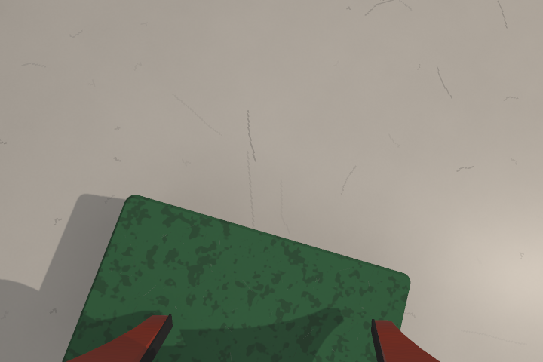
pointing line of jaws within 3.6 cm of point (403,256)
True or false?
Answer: False.
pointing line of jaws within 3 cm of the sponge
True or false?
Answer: True.
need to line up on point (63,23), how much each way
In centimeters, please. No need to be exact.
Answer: left 11, up 10
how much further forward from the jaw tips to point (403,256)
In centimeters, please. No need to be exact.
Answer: 6
